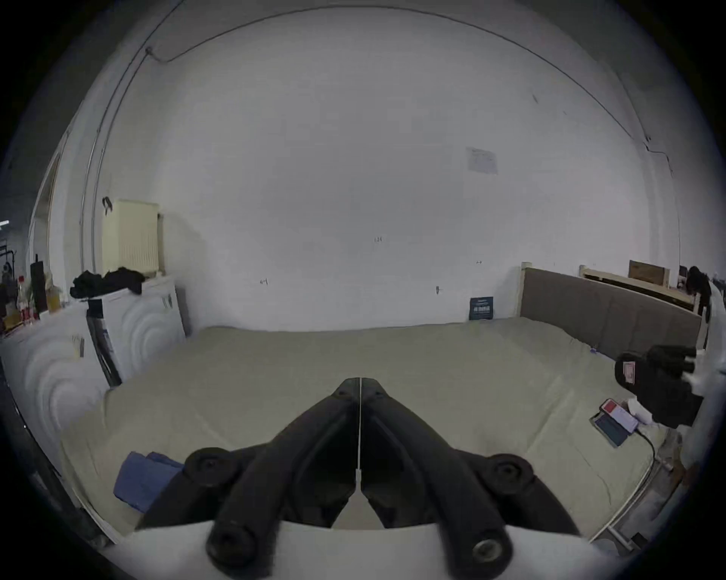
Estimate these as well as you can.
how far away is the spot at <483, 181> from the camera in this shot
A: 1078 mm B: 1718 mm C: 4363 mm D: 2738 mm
A
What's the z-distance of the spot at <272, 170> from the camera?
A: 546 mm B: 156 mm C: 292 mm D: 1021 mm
D
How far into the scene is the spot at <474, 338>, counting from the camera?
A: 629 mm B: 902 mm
B
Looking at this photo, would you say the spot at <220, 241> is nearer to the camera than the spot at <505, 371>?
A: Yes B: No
B
